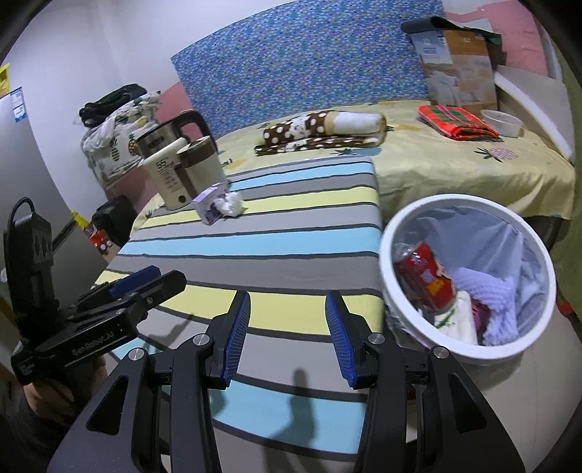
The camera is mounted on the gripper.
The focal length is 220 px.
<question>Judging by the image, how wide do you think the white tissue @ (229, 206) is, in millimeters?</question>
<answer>Approximately 47 millimeters.</answer>
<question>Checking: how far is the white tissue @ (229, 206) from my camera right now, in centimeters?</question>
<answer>37.7 centimeters from the camera.</answer>
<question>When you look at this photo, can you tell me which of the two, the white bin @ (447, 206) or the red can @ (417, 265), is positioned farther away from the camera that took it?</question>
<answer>The white bin sits farther back.</answer>
